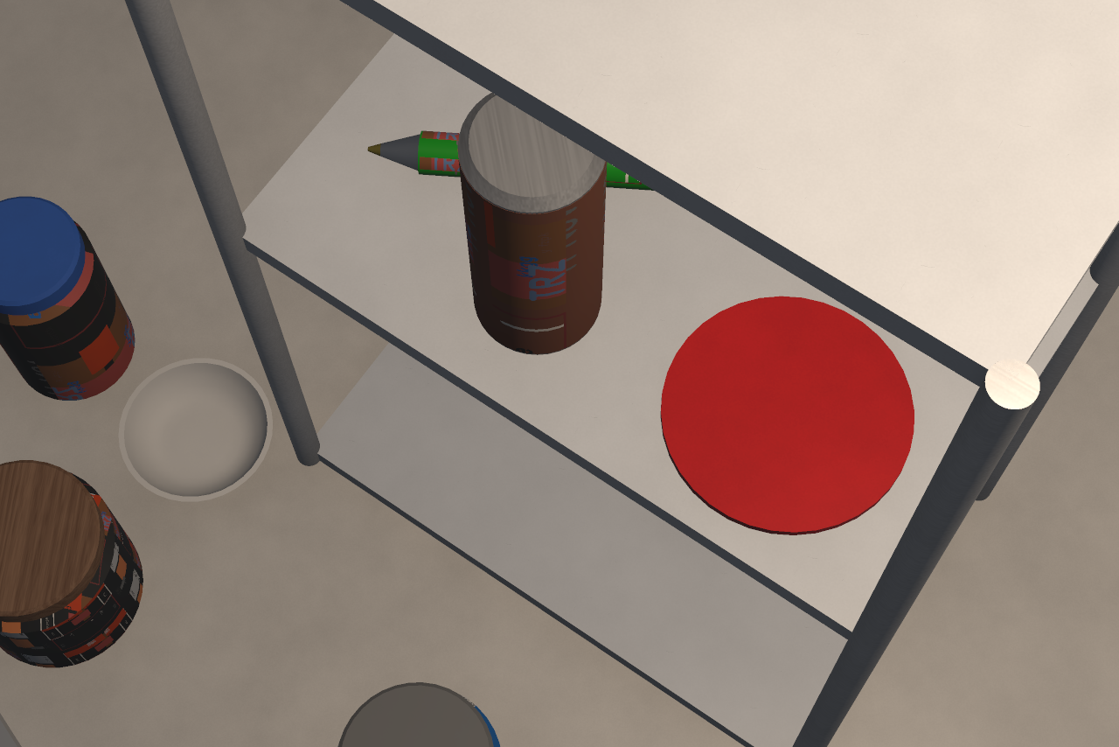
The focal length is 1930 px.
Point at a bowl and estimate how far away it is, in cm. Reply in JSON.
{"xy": [195, 429], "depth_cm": 107.2}
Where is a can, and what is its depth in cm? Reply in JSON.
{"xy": [531, 228], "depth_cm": 68.4}
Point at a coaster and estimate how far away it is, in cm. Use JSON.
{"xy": [787, 415], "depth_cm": 77.8}
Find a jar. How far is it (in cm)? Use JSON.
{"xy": [59, 303], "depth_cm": 98.2}
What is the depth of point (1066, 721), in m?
1.011
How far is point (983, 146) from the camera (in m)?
0.530
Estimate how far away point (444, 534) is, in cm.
103.9
